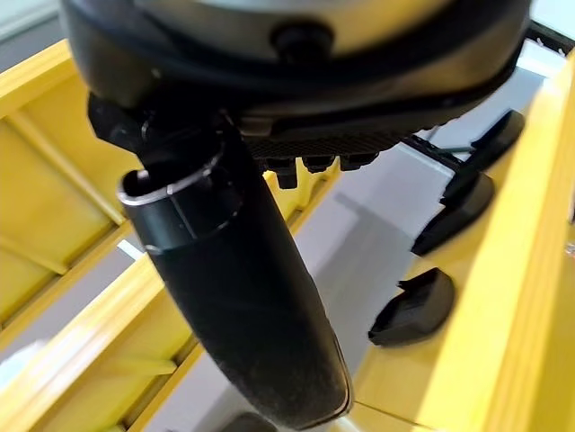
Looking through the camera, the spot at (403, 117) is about 56mm away.
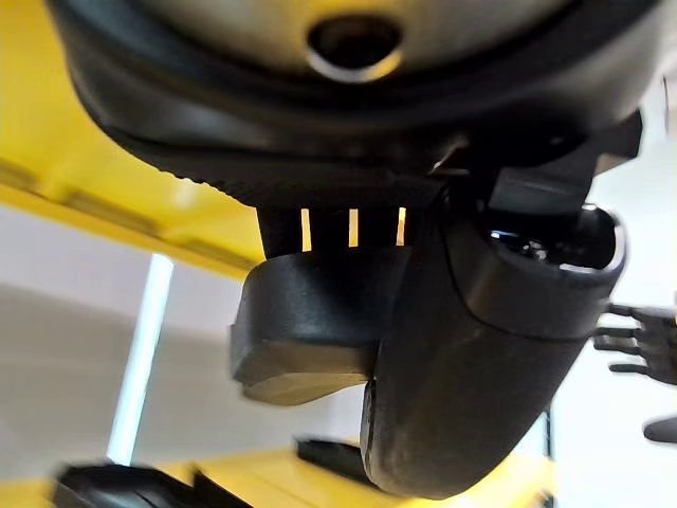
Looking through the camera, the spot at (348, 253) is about 107mm away.
